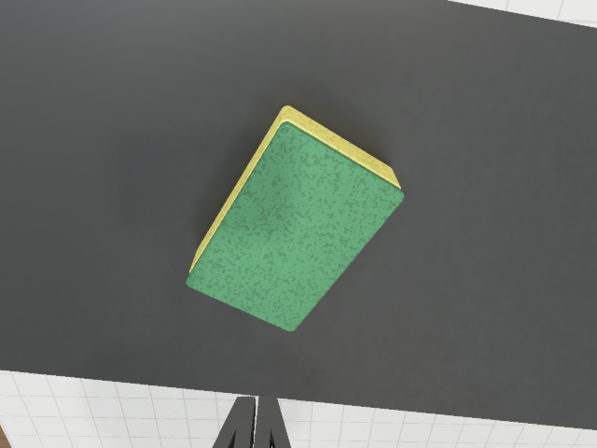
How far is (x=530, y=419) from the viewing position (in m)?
0.31

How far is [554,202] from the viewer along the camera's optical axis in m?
0.22

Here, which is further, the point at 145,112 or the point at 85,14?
the point at 145,112

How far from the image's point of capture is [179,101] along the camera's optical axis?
7.60 inches

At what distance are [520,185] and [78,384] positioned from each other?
290mm

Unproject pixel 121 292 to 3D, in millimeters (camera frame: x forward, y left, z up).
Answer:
(248, 100, -39)

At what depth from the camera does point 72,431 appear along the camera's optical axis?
31.3 cm

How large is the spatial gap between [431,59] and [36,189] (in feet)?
0.64

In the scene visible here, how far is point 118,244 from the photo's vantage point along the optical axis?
0.759 feet

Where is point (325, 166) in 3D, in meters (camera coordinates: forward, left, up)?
(0.178, -0.011, 0.023)

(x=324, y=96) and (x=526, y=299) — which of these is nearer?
(x=324, y=96)

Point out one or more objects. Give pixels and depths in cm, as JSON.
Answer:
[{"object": "sponge", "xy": [294, 221], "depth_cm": 19.1}]

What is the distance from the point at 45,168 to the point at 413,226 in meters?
0.18

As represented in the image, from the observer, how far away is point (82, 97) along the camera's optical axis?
7.56 inches

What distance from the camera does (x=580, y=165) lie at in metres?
0.21

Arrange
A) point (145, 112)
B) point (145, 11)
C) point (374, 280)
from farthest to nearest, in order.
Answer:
point (374, 280) > point (145, 112) > point (145, 11)

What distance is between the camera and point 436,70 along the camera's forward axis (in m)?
0.19

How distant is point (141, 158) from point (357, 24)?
0.11m
